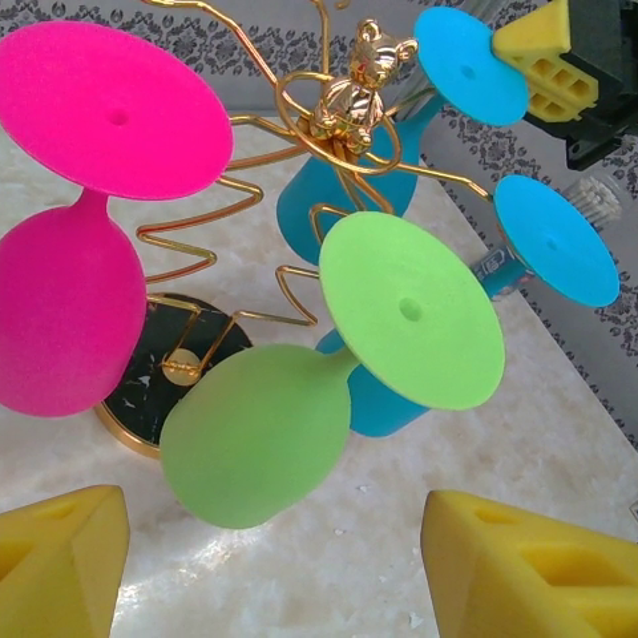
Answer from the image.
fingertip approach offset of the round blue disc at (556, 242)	0.172 m
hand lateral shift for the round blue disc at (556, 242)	right by 0.134 m
